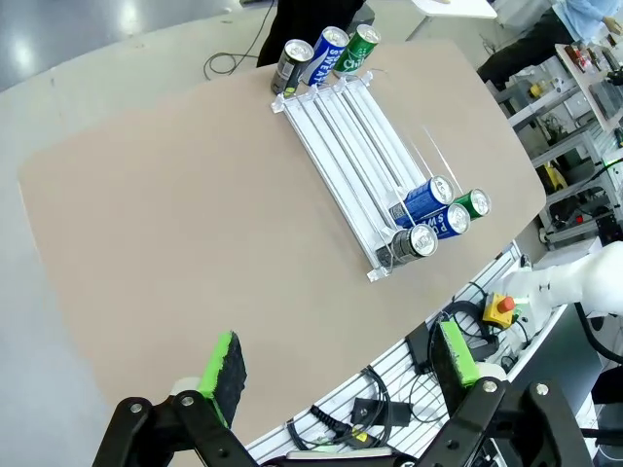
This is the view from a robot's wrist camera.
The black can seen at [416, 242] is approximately 5.2 centimeters in width.
